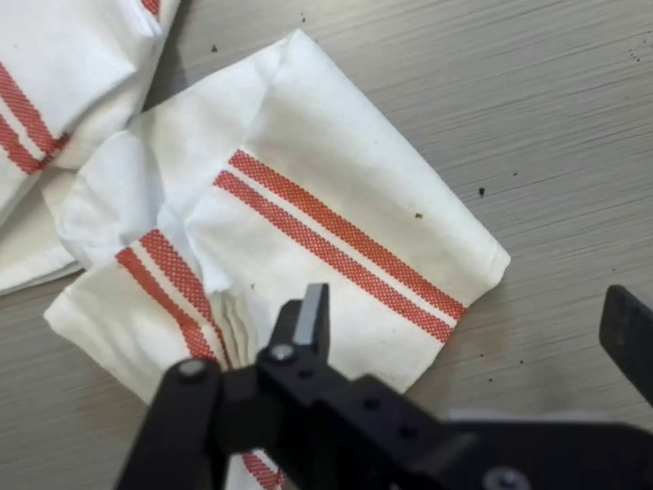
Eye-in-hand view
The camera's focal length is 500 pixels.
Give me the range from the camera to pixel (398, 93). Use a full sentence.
The range from the camera to pixel (398, 93) is 24.5 centimeters.

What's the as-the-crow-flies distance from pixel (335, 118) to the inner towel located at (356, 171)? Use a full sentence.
Measured in 3D, the distance from pixel (335, 118) to the inner towel located at (356, 171) is 2.5 centimeters.

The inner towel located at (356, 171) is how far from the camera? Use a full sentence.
The estimated depth of the inner towel located at (356, 171) from the camera is 22.4 centimeters.

